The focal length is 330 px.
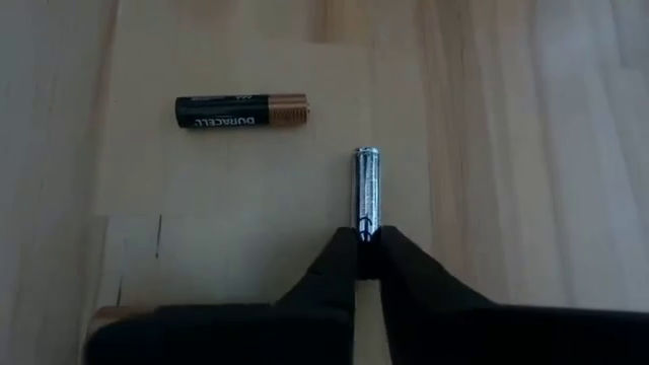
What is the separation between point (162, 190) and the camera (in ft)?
0.35

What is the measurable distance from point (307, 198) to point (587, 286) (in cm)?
10.5

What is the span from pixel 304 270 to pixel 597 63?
0.480 feet

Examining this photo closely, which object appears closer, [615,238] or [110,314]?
[110,314]

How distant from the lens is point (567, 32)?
137mm

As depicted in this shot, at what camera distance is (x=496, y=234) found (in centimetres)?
11.6

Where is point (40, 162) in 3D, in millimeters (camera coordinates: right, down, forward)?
(-91, -7, 103)

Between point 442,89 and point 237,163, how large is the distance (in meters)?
0.08

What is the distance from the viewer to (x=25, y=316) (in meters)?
0.10

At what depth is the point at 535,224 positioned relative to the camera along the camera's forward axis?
0.390 ft

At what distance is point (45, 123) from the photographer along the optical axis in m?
0.11

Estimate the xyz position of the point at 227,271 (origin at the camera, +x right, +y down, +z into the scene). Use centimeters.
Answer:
(-3.1, 2.7, 10.3)

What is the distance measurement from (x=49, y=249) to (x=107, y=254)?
0.056 feet

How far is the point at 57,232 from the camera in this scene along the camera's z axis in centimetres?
10.0

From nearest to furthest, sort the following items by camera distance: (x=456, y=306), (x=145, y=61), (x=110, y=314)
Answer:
(x=456, y=306) < (x=110, y=314) < (x=145, y=61)

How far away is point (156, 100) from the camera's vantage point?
0.11 metres

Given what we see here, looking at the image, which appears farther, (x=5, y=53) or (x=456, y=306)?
(x=5, y=53)

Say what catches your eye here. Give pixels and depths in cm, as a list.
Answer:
- black Duracell battery [241, 112]: 10.8 cm
- silvery battery [366, 193]: 10.9 cm
